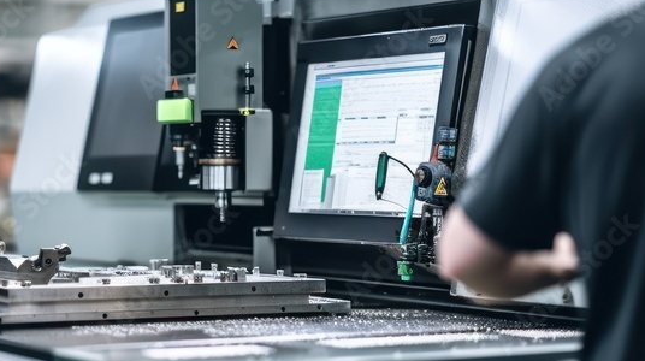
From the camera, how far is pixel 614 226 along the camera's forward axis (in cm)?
136

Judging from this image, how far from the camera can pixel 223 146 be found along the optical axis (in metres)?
2.78

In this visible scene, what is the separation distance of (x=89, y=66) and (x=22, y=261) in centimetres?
140

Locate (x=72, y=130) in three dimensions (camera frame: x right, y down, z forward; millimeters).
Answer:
(-683, -137, 3584)

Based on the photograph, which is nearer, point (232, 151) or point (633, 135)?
point (633, 135)

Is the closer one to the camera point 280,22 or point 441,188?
point 441,188

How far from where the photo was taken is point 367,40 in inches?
106

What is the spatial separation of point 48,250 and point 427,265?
693mm

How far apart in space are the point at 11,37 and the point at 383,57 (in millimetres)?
7708

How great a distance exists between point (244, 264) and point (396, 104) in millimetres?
697

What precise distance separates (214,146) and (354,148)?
321 mm

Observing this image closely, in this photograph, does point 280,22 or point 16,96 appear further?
point 16,96

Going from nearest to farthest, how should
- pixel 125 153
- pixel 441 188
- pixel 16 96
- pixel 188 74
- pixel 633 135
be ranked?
pixel 633 135 < pixel 441 188 < pixel 188 74 < pixel 125 153 < pixel 16 96

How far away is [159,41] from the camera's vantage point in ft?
10.7

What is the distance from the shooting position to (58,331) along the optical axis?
2023mm

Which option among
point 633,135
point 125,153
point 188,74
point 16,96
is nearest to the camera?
point 633,135

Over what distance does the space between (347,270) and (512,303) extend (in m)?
0.50

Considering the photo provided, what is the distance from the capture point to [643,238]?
1342 mm

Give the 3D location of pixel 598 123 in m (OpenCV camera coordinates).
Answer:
(0.28, -0.06, 1.36)

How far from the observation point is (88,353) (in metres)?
1.67

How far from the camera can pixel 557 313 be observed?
2.25 meters

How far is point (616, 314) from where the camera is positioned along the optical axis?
4.53ft

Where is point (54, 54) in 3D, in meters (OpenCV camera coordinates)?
(-0.77, -0.36, 3.75)
